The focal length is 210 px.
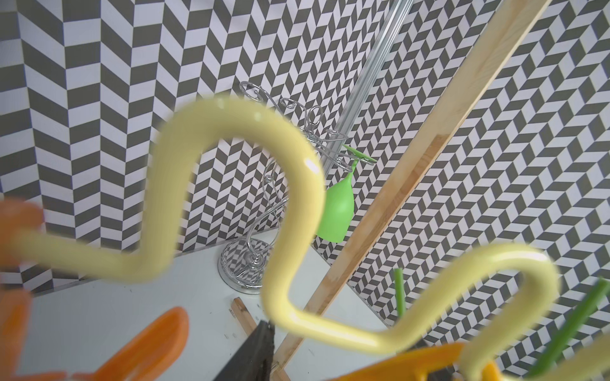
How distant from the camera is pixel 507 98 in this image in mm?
415

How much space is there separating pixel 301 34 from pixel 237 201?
1.091 feet

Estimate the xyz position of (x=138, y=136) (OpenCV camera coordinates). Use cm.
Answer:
(-24.6, -8.5, 28.4)

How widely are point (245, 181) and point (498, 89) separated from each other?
0.542 meters

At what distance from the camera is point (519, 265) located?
6.0 cm

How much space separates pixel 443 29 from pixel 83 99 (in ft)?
1.958

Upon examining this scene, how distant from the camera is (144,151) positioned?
0.980ft

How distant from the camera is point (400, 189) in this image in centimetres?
18.7

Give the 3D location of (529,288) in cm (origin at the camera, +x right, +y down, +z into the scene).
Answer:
(6.2, 2.3, 6.4)

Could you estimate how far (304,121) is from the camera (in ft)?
1.473

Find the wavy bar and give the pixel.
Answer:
(297, 184)

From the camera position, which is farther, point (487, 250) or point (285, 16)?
point (285, 16)

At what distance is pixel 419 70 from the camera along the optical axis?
474mm

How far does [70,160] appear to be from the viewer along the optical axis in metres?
0.250

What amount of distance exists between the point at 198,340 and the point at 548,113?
71.9cm

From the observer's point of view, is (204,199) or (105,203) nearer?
(105,203)

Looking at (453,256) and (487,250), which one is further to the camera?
(453,256)

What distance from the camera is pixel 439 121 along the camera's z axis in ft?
0.534
